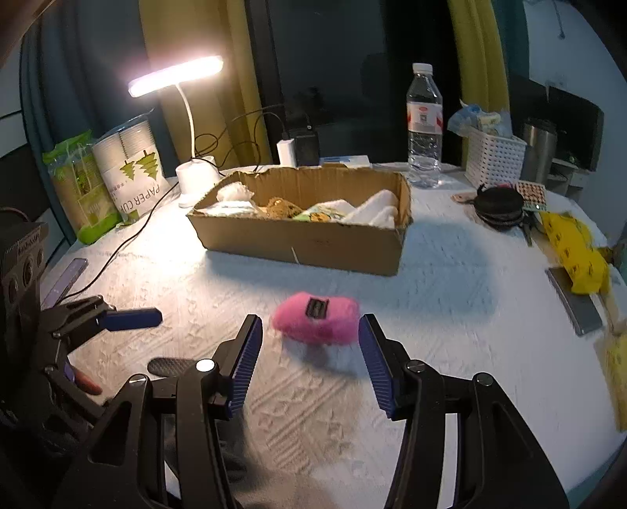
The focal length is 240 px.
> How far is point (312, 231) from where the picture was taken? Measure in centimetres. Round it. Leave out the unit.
23
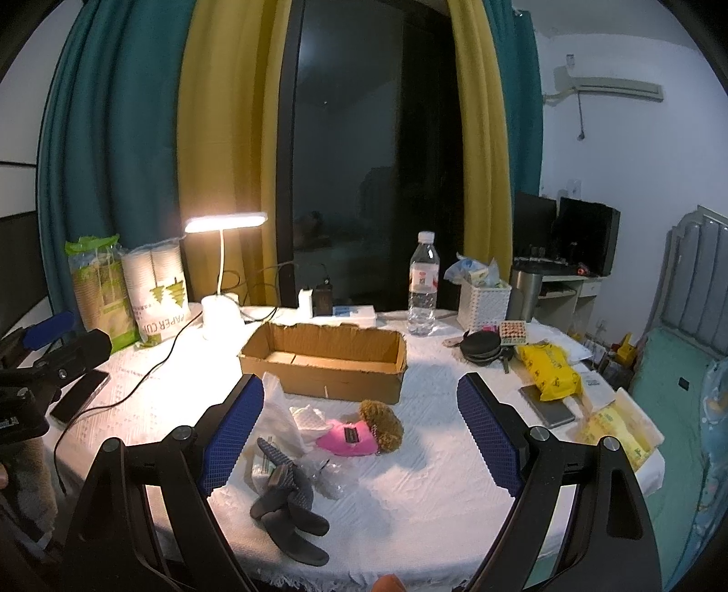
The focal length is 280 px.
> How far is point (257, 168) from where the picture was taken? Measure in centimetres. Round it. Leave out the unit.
69
